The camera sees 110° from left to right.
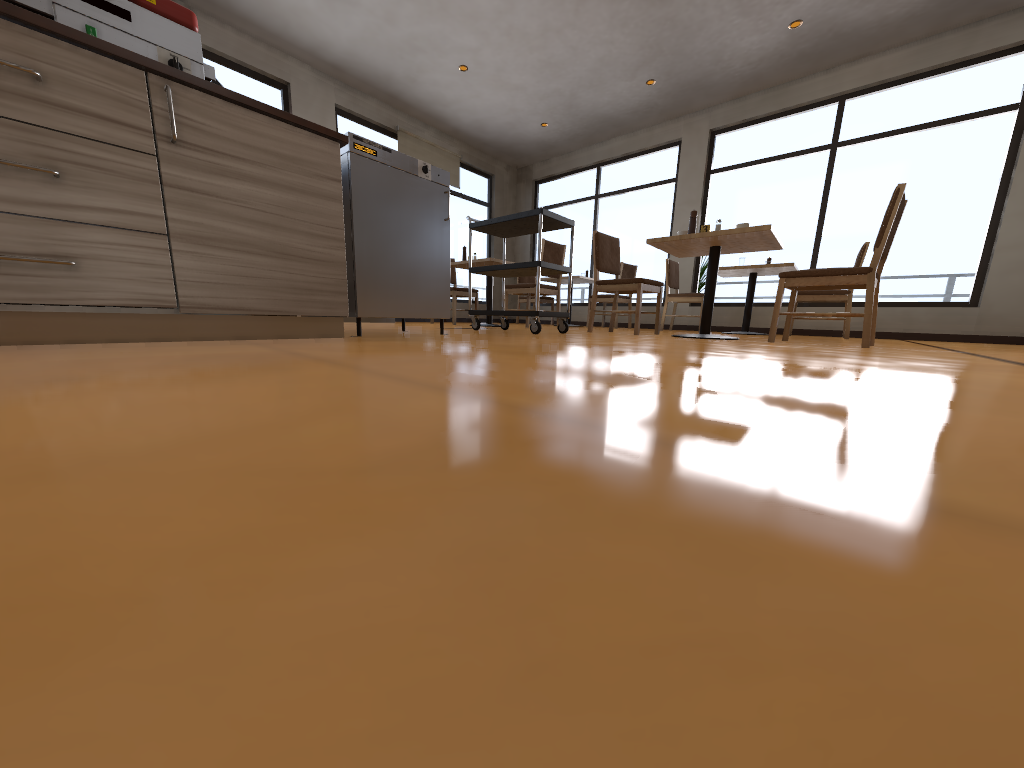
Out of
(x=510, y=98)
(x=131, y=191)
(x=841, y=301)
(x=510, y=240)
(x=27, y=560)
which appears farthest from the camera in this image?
(x=510, y=240)

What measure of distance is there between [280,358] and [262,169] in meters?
0.938

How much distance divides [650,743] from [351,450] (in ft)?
0.964

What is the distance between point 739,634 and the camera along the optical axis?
5.75 inches

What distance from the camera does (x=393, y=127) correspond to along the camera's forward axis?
511.0cm

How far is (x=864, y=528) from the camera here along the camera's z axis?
8.88 inches

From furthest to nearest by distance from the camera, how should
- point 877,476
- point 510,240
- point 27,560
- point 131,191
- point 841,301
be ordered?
point 510,240 → point 841,301 → point 131,191 → point 877,476 → point 27,560

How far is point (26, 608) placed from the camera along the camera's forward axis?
0.487 feet

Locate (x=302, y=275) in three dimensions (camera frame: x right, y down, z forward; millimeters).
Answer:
(-891, -461, 1529)

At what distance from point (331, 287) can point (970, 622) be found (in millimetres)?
1863

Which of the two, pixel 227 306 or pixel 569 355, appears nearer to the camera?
pixel 569 355

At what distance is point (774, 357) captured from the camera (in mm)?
1382

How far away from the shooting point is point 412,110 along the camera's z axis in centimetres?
513.3

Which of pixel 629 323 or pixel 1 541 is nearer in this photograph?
pixel 1 541

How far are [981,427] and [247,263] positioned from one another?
1.938 meters

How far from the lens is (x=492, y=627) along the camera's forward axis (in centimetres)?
14.6

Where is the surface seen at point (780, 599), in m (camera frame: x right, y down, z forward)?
(0.123, 0.099, 0.165)

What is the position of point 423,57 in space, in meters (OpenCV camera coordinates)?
(-1.001, -3.693, 4.068)

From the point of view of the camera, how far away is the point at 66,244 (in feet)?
3.464

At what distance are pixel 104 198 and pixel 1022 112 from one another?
6.648 m

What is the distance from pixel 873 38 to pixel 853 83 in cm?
39.1

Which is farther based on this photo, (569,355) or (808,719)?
(569,355)

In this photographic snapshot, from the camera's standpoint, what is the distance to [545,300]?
6.144 meters
